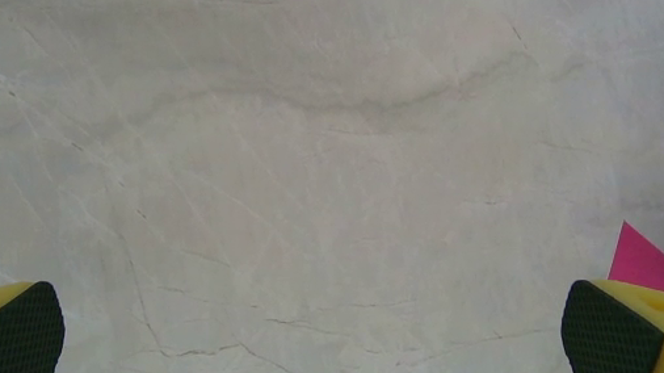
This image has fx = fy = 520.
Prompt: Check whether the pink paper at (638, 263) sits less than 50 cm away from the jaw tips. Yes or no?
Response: Yes.

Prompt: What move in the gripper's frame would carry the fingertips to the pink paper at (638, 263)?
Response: Right by 24.7 cm, down by 19.5 cm and forward by 22.4 cm.

